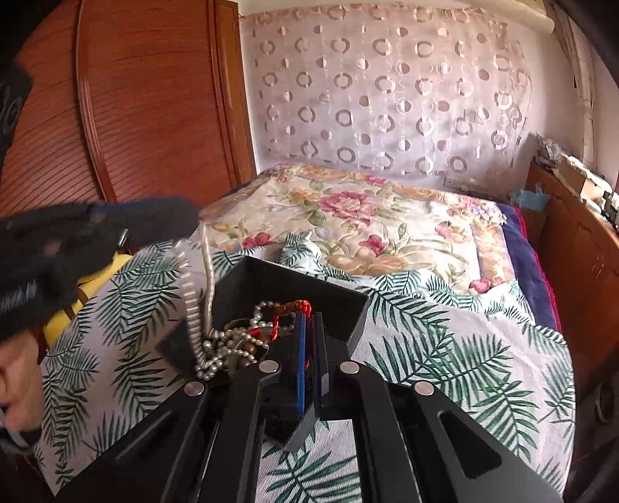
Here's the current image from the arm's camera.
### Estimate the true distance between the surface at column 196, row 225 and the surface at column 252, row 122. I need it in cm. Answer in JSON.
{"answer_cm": 228.3}

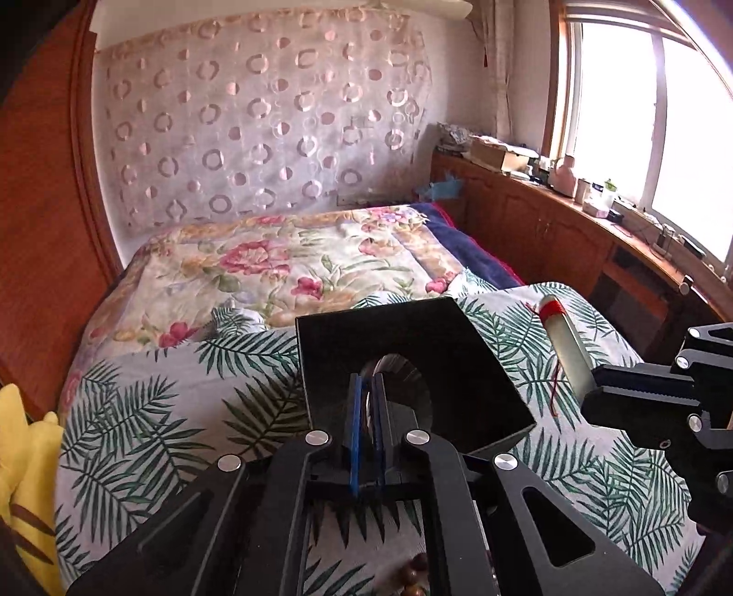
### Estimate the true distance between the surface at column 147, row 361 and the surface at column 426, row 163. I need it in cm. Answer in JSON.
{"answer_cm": 220.3}

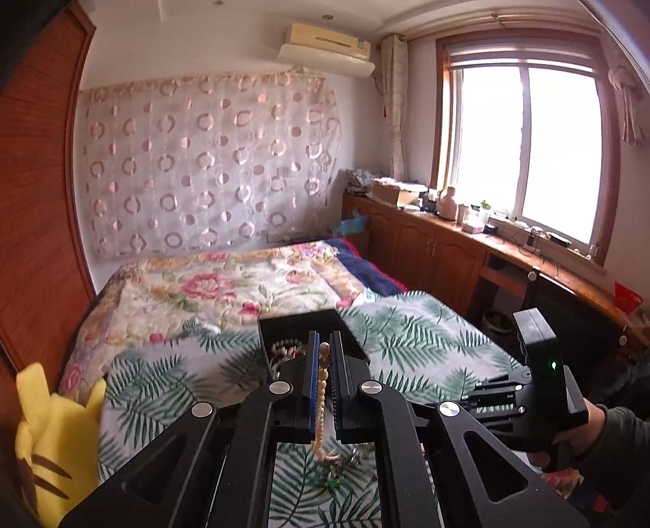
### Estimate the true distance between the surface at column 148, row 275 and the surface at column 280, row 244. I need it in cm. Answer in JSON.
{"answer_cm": 134.3}

